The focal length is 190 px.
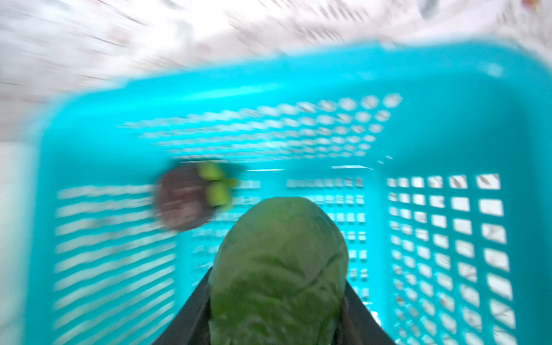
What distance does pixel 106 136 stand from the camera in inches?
5.18

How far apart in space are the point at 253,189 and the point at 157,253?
110 millimetres

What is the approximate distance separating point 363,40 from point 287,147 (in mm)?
131

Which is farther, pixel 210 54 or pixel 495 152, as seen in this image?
pixel 210 54

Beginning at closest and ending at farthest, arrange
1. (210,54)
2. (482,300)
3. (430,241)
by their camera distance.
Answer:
(482,300)
(430,241)
(210,54)

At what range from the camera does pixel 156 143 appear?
0.485ft

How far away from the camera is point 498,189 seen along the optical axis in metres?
0.092

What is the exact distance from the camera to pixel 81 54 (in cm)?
26.1

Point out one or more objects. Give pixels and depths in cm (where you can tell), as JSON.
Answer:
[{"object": "leafy green fruit", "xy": [277, 262]}, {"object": "teal perforated basket", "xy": [269, 71], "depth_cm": 8.9}]

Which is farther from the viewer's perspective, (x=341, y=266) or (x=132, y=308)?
(x=132, y=308)

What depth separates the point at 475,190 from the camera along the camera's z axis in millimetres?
103

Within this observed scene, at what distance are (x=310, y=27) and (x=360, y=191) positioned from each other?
16.5 centimetres

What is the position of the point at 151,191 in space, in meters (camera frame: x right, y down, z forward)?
(-0.115, 0.019, 0.183)

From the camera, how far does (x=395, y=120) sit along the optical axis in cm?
11.2

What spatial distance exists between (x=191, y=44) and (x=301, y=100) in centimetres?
19.9

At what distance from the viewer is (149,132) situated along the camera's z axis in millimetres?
133

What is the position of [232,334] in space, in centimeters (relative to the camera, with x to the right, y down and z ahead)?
(-1.4, 5.2, 6.5)

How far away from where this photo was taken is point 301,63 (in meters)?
0.086
